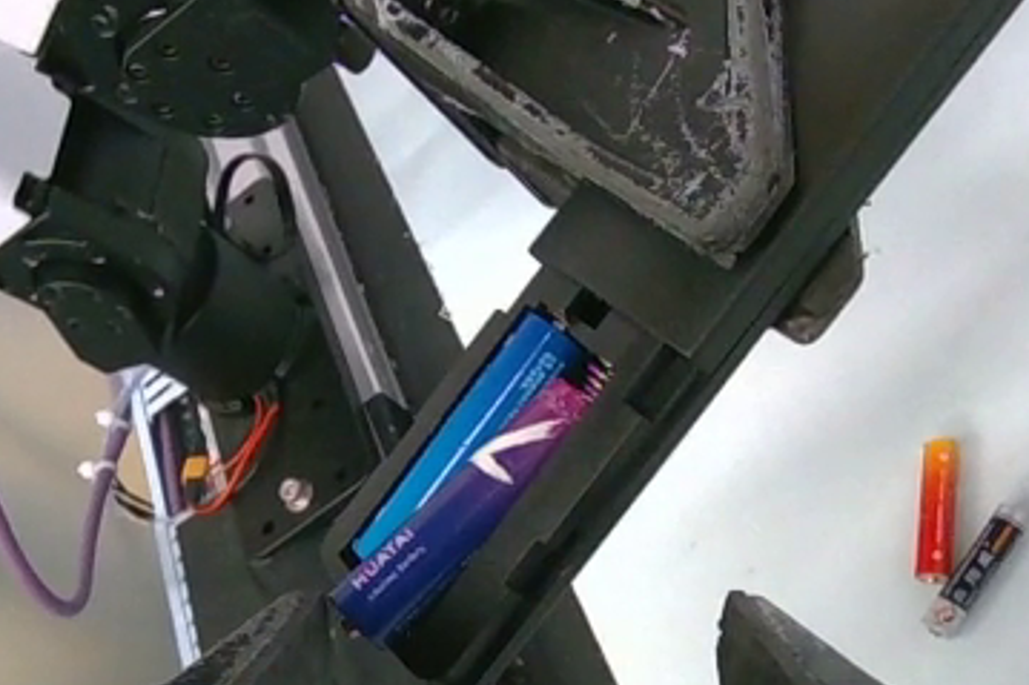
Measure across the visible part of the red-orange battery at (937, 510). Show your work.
Actual span ≈ 4.4 cm
Opposite edges: (935, 583), (939, 440)
Apparent span = √((939 - 935)² + (583 - 440)²) = 143 px
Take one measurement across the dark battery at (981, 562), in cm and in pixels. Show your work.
Actual span ≈ 4.2 cm
Opposite edges: (933, 633), (1016, 512)
Apparent span = √((1016 - 933)² + (633 - 512)²) = 147 px
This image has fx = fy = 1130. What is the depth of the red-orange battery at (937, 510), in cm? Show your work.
Distance = focal length · actual span / apparent span = 1130 · 4.4 / 143 = 34.8 cm
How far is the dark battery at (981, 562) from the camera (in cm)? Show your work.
Distance = focal length · actual span / apparent span = 1130 · 4.2 / 147 = 32.3 cm
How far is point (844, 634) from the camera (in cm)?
33.9
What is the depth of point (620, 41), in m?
0.155
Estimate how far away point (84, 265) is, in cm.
39.2
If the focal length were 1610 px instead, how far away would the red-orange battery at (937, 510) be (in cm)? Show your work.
Distance = focal length · actual span / apparent span = 1610 · 4.4 / 143 = 49.5 cm
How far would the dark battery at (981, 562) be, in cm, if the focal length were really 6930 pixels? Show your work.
Distance = focal length · actual span / apparent span = 6930 · 4.2 / 147 = 198.0 cm
